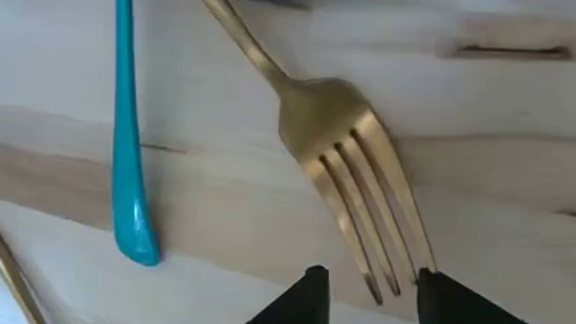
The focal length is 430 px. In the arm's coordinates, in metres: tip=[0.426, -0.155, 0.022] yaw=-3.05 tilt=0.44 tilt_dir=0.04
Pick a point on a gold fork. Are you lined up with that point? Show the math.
Gold fork: at (333, 134)
Spot straight below the gripper: (402, 255)
Error right in the image ≈ -0.021 m
Error up in the image ≈ 0.035 m
Image right, in the arm's axes = (cos(yaw), sin(yaw)) = (cos(-3.05), sin(-3.05)) = (-0.996, -0.091)
Image up, in the arm's axes = (-sin(yaw), cos(yaw)) = (0.091, -0.996)
Move = error right · image right + error up · image up = -0.021 · (-0.996, -0.091) + 0.035 · (0.091, -0.996) = (0.024, -0.033) m
New position = tip + move = (0.426, -0.155) + (0.024, -0.033) = (0.450, -0.188) m
Length of the move = √(0.024² + (-0.033)²) = 0.041 m
Lined up (within 0.02 m)? 0.041 ≥ 0.02, so no
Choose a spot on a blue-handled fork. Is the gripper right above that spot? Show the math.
Blue-handled fork: at (131, 217)
Spot straight below the gripper: (402, 255)
Error right in the image ≈ -0.097 m
Error up in the image ≈ 0.001 m
Image right, in the arm's axes = (cos(yaw), sin(yaw)) = (cos(-3.05), sin(-3.05)) = (-0.996, -0.091)
Image up, in the arm's axes = (-sin(yaw), cos(yaw)) = (0.091, -0.996)
Move = error right · image right + error up · image up = -0.097 · (-0.996, -0.091) + 0.001 · (0.091, -0.996) = (0.097, 0.008) m
New position = tip + move = (0.426, -0.155) + (0.097, 0.008) = (0.523, -0.147) m
Length of the move = √(0.097² + 0.008²) = 0.097 m
Lined up (within 0.02 m)? 0.097 ≥ 0.02, so no
